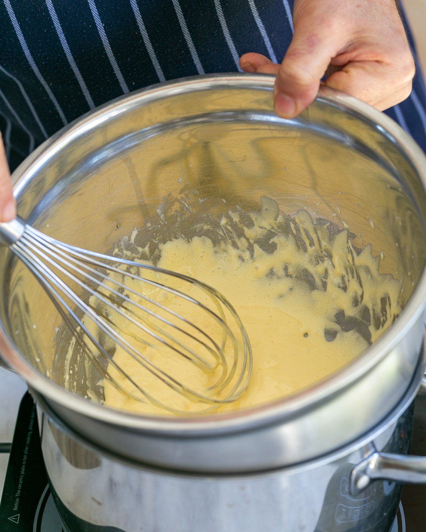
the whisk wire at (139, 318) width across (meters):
0.07
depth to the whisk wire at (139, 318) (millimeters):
498
